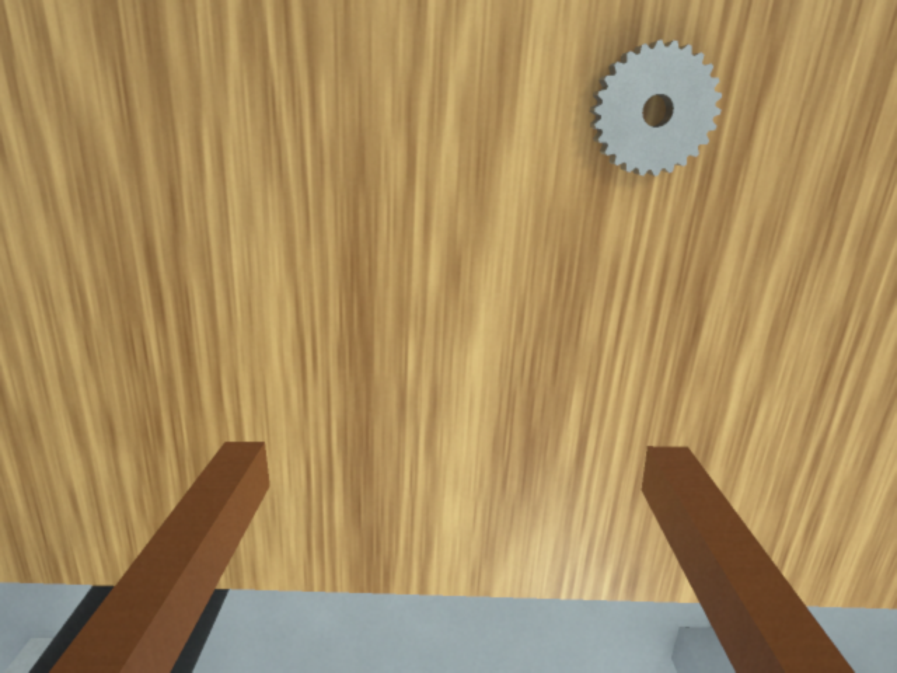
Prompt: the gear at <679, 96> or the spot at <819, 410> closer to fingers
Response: the gear at <679, 96>

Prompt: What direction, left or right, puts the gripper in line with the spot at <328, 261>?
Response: left

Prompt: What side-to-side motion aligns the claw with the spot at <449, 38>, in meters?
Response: 0.003 meters to the left

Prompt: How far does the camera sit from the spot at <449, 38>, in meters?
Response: 0.212 meters

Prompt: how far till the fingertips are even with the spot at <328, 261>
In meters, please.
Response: 0.122 meters

